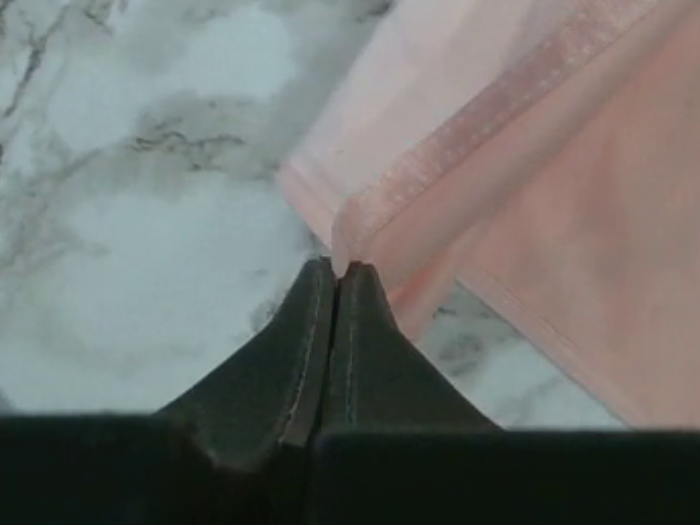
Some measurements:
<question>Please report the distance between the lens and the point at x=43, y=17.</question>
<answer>approximately 27.4 centimetres</answer>
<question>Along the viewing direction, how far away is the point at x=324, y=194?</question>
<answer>approximately 25.7 centimetres</answer>
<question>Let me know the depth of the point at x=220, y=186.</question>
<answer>approximately 27.0 centimetres</answer>
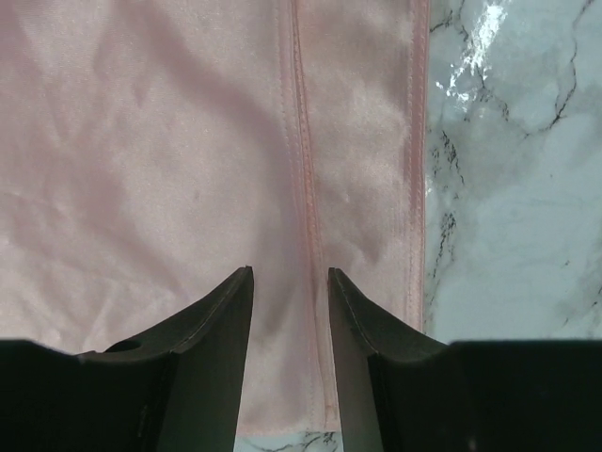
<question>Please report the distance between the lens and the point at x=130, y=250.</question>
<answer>approximately 17.7 centimetres</answer>
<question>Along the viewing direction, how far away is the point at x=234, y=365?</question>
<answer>approximately 10.9 centimetres</answer>
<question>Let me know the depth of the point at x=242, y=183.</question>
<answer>approximately 16.5 centimetres</answer>
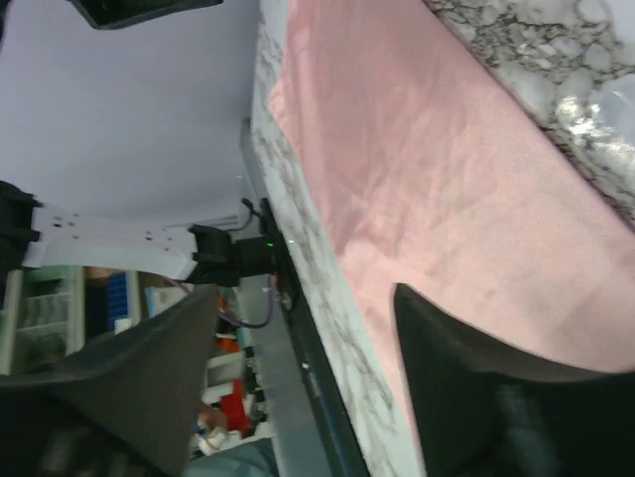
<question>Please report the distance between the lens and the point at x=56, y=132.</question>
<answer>approximately 65.8 centimetres</answer>
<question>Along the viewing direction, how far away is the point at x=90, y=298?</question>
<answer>approximately 239.3 centimetres</answer>
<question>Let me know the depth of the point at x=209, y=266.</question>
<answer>approximately 57.2 centimetres</answer>
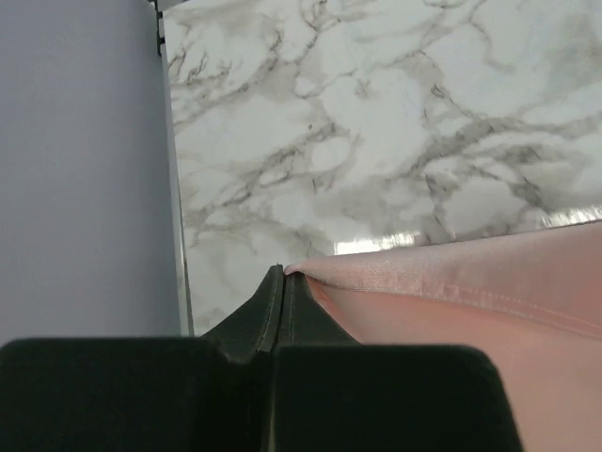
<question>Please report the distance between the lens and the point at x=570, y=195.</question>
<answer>approximately 25.9 centimetres</answer>
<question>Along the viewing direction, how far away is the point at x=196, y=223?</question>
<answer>approximately 35.6 centimetres</answer>
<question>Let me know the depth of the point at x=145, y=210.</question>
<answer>approximately 37.3 centimetres</answer>
